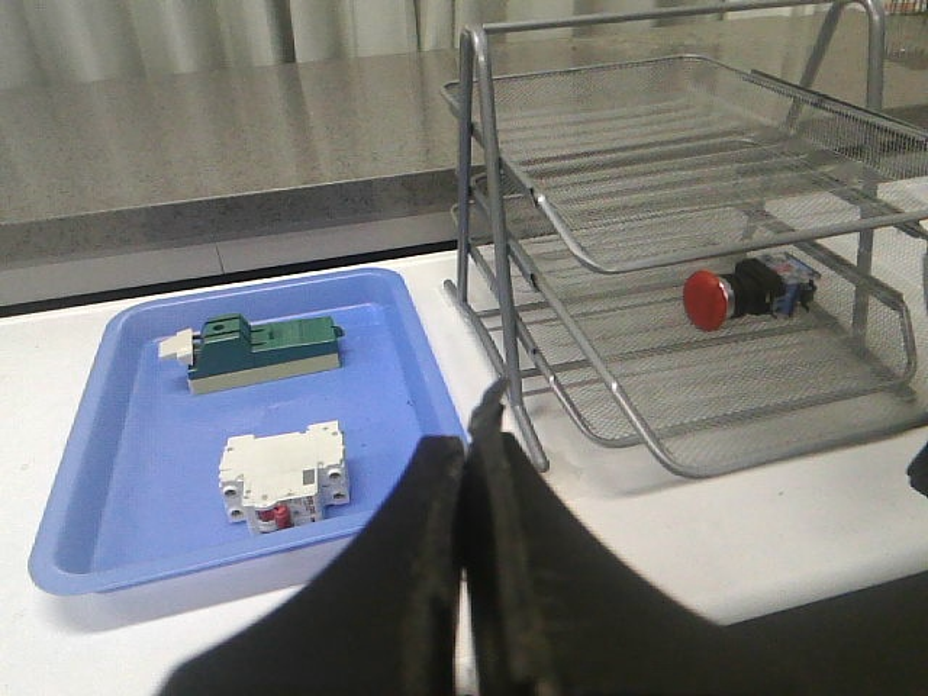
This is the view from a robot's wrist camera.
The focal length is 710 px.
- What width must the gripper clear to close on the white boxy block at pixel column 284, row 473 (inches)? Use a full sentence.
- To fit around the white boxy block at pixel column 284, row 473, the fingers should spread 3.0 in.
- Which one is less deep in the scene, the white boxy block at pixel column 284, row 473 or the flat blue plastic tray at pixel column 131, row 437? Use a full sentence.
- Measured from the camera, the closer of the white boxy block at pixel column 284, row 473 and the flat blue plastic tray at pixel column 131, row 437 is the white boxy block.
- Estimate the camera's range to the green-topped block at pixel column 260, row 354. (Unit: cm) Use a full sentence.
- The camera is separated from the green-topped block at pixel column 260, row 354 by 57.2 cm.
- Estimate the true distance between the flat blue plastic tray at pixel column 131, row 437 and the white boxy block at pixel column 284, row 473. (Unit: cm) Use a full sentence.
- The distance of the flat blue plastic tray at pixel column 131, row 437 from the white boxy block at pixel column 284, row 473 is about 16.6 cm.
